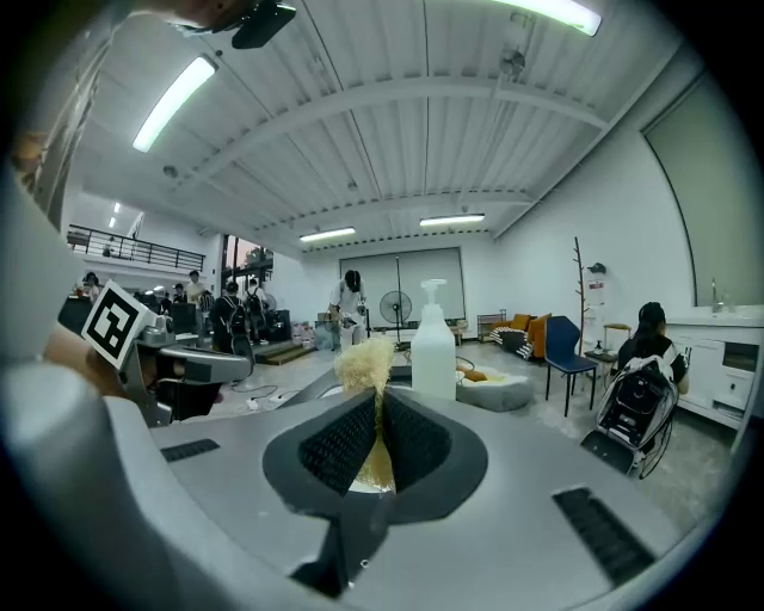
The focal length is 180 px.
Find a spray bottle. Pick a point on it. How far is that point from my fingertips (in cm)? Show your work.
Where the fingertips would meet: pixel (369, 385), depth ≈ 10.7 cm
Spray bottle: pixel (433, 351), depth ≈ 25.5 cm
Forward = object depth - fingertip depth = 25.5 - 10.7 = 14.8 cm
Right of the fingertips ≈ 8.5 cm
Down from the fingertips ≈ 2.2 cm
Straight-line distance = √(forward² + right² + down²) = √(14.8² + 8.5² + 2.2²) = 17.2 cm
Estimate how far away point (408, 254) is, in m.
4.809
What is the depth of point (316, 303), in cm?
504.2
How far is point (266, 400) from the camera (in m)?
1.850
